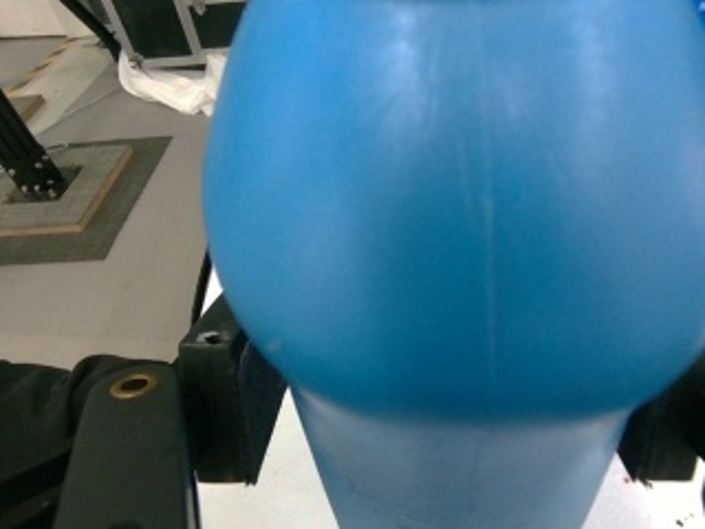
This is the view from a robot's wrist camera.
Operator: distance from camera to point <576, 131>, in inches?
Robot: Roughly 1.4 inches.
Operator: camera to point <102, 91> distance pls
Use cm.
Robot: The depth is 207.8 centimeters.
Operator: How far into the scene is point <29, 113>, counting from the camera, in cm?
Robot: Maybe 198.2 centimeters.
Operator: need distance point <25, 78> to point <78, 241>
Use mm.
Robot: Estimated: 1408 millimeters.
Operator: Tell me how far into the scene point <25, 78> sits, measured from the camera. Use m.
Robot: 2.283 meters, roughly.
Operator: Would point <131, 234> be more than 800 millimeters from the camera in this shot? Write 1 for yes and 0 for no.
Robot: 1
